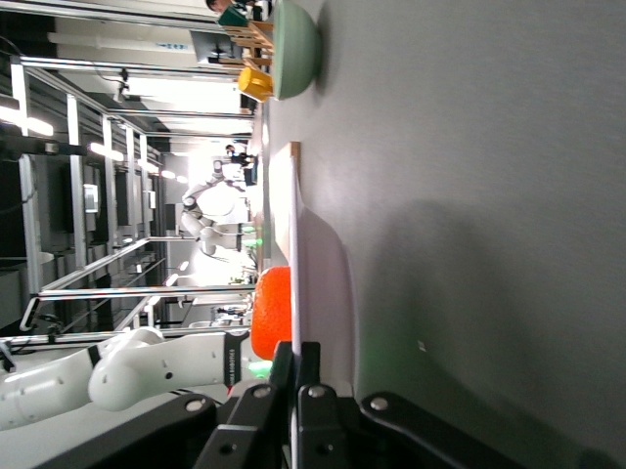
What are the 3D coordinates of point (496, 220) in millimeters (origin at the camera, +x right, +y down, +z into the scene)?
(77, -7, 162)

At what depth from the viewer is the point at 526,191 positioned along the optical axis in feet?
0.47

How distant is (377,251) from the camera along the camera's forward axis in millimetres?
303

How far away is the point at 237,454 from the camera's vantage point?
0.09m

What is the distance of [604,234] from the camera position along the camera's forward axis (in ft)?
0.37

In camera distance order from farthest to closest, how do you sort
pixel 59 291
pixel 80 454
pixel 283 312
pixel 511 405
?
pixel 59 291 → pixel 283 312 → pixel 511 405 → pixel 80 454

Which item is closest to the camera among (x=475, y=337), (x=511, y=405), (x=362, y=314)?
(x=511, y=405)

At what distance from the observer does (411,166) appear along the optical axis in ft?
0.80

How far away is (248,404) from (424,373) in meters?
0.14

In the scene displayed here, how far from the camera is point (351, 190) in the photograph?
1.223 ft

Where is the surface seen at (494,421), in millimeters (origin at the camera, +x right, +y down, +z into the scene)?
(78, 81, 164)

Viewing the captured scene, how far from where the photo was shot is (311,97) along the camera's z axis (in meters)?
0.59

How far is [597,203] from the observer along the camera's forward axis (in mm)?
116

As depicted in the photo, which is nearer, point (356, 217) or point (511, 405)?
point (511, 405)

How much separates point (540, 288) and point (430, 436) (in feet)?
0.25

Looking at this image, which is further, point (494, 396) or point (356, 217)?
point (356, 217)

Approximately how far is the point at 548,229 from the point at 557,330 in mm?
36

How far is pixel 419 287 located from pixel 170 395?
98.1 cm

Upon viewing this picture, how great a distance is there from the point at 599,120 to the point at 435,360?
0.14 m

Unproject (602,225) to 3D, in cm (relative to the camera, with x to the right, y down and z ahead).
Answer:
(8.7, -0.3, 11.4)

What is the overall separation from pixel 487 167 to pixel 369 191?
158 millimetres

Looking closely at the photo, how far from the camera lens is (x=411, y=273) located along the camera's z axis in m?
0.24
